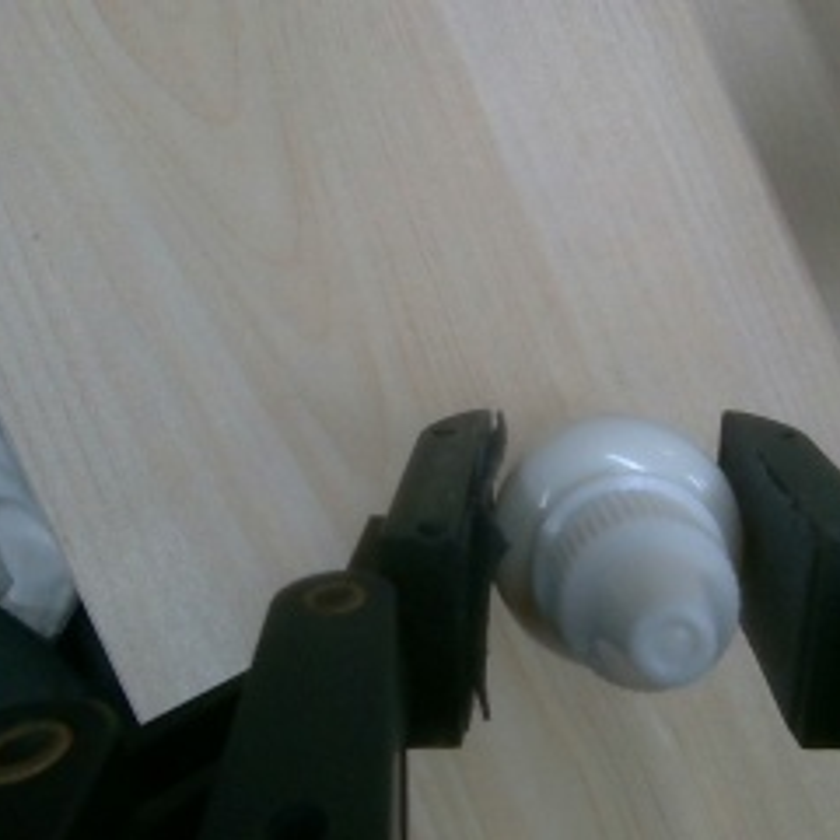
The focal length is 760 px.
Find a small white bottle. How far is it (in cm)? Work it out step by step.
Location: (621, 523)
Endpoints: (505, 553), (736, 553)
Size in pixels = 736 − 505 = 231 px
True size ≈ 2.6 cm
Depth = focal length × true size / size in pixels = 760 × 2.6 / 231 = 8.6 cm
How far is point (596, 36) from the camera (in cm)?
15.2
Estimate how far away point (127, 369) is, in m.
0.146
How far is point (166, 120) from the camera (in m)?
0.146
